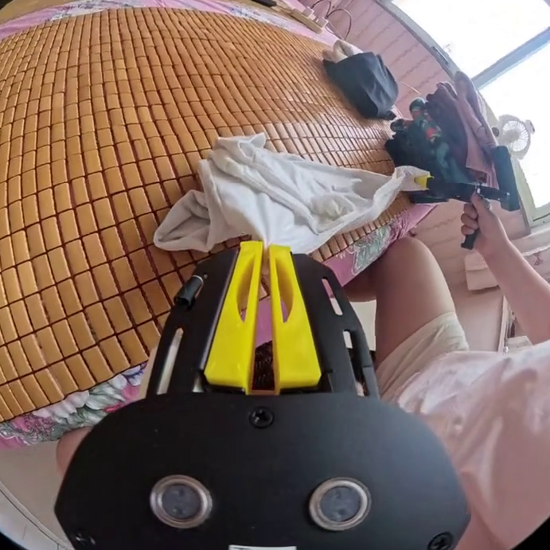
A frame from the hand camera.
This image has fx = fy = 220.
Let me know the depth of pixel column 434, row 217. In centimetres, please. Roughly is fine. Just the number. 147
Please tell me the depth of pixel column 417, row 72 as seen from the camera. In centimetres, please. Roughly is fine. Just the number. 98
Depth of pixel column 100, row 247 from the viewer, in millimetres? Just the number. 228
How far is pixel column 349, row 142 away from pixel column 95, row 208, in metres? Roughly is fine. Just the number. 0.62
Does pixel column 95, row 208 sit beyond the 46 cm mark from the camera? No.
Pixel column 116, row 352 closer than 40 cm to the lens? Yes.
